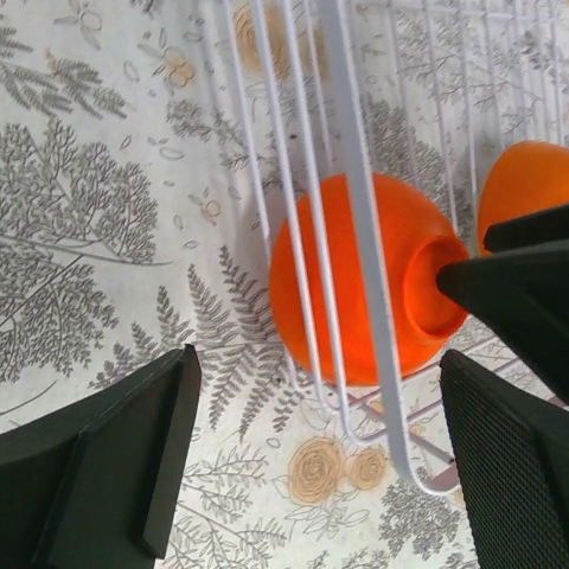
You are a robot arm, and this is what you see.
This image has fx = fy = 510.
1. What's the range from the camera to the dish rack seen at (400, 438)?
About 7.0 inches.
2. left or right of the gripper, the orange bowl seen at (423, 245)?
Right.
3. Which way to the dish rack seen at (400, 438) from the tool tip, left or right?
Right.
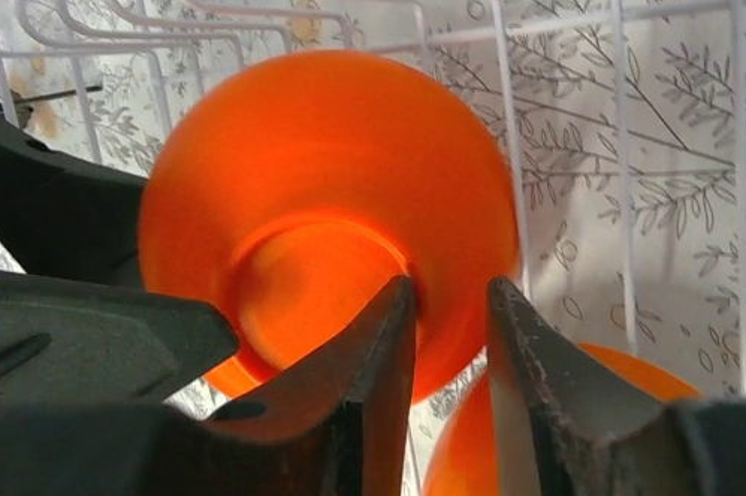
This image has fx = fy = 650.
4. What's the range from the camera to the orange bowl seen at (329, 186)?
About 5.9 inches.
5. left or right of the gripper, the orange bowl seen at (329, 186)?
Left.
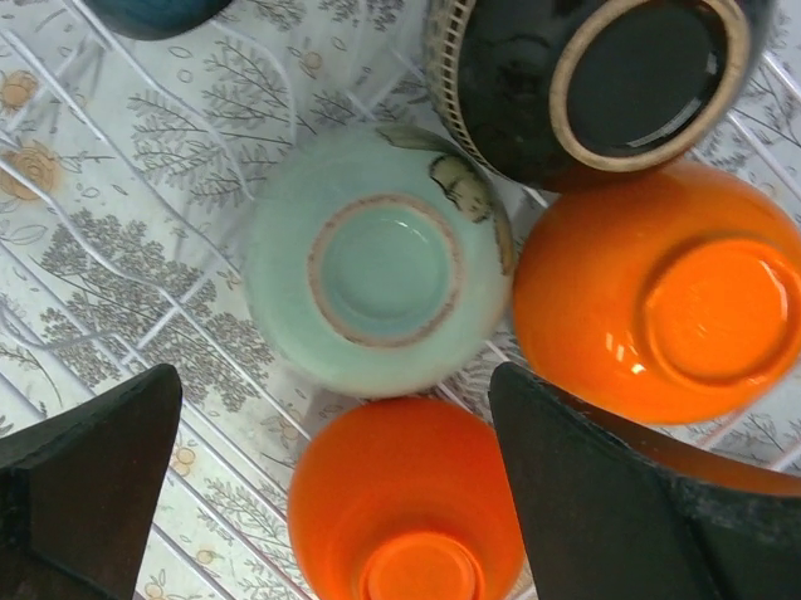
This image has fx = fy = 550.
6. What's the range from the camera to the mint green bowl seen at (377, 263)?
About 7.1 inches.
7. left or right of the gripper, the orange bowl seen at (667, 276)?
Right.
